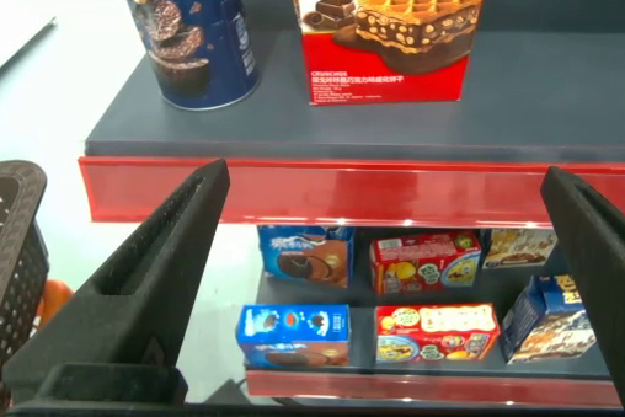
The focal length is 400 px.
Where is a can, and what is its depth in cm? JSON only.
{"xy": [187, 6], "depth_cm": 20.7}
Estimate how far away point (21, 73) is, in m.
2.006
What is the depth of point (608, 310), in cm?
9.4
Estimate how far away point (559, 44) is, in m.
0.299
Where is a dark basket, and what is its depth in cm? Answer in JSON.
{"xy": [1, 187], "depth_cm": 30.3}
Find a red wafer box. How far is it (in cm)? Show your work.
Location: (428, 332)
Edge pixels: (378, 334), (499, 331)
Span in the image = √((499 - 378)² + (334 - 331)²) = 121 px
True span ≈ 14.7 cm
Distance = focal length × true span / span in the image = 400 × 14.7 / 121 = 48.6 cm
